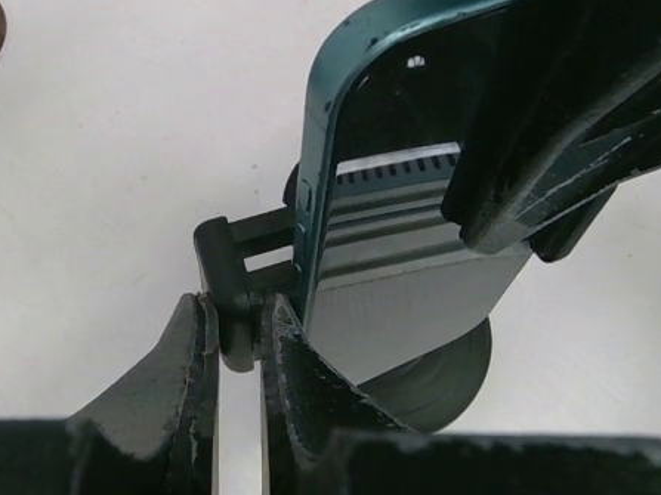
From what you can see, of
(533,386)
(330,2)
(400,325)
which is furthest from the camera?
(330,2)

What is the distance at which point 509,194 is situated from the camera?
0.379 ft

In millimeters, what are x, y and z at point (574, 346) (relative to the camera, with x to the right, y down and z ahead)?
(134, 55, 378)

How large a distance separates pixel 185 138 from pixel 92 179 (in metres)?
0.062

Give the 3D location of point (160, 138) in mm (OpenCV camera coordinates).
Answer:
(-105, -67, 383)

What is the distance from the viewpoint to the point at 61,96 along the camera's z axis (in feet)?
1.255

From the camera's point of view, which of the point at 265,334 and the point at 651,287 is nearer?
the point at 265,334

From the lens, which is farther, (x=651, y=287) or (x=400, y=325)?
(x=651, y=287)

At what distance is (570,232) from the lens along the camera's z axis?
5.66 inches

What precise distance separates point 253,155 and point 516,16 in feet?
1.019

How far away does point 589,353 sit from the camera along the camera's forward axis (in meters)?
0.378

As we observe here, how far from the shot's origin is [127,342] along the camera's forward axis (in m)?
0.341

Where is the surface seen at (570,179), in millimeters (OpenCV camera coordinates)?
(42, -12, 118)

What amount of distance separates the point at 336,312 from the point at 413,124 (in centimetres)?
6.0

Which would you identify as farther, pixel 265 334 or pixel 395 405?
pixel 395 405

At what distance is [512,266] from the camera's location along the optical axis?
17.2 cm

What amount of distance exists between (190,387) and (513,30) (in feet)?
0.217

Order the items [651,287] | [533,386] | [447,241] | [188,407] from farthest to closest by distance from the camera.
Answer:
[651,287] > [533,386] > [447,241] > [188,407]

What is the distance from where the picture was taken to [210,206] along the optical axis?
0.373 metres

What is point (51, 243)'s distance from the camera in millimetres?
352

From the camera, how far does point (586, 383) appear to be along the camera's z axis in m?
0.372

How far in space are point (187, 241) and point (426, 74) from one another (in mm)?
291

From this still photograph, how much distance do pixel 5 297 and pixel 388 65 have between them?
321mm
